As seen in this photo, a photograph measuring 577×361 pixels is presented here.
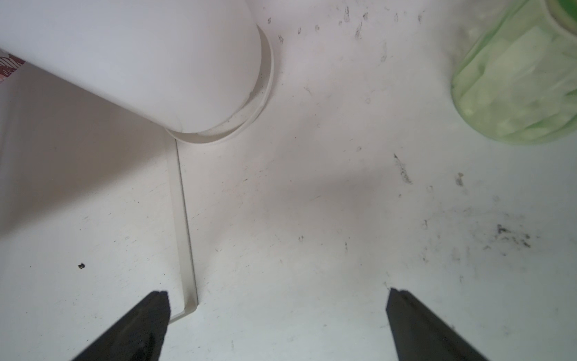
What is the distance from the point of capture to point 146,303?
0.274 ft

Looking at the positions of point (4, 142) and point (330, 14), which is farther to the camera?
point (4, 142)

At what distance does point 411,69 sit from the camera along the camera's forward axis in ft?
0.575

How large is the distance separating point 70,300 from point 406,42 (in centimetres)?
37.4

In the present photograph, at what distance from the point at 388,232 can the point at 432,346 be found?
0.094m

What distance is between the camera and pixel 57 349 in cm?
21.8

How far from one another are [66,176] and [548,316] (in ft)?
1.376

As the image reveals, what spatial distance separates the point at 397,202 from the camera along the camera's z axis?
0.164 meters

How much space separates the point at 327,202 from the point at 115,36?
14.9cm

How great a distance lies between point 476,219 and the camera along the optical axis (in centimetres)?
15.1

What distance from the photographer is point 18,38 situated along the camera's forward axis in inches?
2.94

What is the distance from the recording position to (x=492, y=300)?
0.143m

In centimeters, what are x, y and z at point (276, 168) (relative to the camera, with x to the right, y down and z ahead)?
(-1.1, -1.0, 19.0)

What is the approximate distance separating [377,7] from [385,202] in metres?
0.150

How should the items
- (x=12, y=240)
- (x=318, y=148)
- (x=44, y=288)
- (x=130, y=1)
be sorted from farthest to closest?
(x=12, y=240) → (x=44, y=288) → (x=318, y=148) → (x=130, y=1)

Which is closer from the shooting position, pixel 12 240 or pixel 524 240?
pixel 524 240

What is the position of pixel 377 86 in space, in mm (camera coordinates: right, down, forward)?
(68, -68, 180)

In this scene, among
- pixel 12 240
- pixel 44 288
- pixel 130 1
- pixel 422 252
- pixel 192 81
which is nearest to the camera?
pixel 130 1

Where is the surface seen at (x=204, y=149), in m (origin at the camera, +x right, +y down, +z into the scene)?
(-0.078, -0.027, 0.212)

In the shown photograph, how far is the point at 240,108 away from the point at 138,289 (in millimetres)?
175

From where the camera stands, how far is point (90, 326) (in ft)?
0.698

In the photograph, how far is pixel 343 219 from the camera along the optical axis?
171 millimetres

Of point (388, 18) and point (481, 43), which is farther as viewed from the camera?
point (388, 18)
